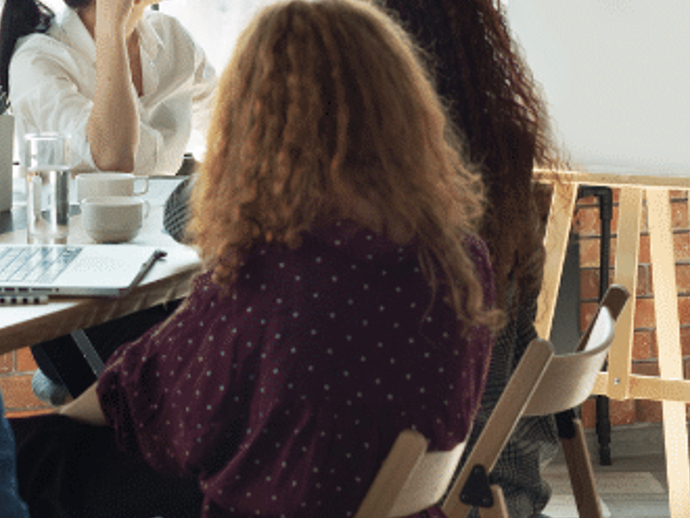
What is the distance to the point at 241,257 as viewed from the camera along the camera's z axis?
5.09 ft

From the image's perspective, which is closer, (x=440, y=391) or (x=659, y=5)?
(x=440, y=391)

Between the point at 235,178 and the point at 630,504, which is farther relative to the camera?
the point at 630,504

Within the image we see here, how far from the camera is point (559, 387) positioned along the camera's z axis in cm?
185

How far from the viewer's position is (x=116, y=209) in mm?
2226

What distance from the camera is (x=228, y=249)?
5.10 feet

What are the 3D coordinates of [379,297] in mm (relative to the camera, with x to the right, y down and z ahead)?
(32, 36, 1534)

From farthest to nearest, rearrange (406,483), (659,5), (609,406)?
1. (609,406)
2. (659,5)
3. (406,483)

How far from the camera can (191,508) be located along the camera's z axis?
1.80 meters

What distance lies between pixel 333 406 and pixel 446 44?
0.63 metres

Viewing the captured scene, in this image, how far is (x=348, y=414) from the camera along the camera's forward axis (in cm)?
152

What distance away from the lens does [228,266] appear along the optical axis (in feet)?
5.10

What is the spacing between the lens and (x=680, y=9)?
3.27m

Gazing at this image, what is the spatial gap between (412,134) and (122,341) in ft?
4.07

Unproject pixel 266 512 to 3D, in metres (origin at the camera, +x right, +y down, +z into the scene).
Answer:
(-0.07, 0.24, 1.53)

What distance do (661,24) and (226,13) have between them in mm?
1121

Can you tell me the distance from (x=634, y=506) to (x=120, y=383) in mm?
2214

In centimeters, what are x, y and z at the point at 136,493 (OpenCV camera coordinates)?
(-23, 26, 176)

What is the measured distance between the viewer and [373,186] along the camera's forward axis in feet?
5.13

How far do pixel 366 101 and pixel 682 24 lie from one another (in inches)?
72.5

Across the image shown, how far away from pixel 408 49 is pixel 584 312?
7.94 feet

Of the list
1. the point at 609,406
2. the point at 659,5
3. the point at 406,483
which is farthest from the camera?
the point at 609,406

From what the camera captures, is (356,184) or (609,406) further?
(609,406)
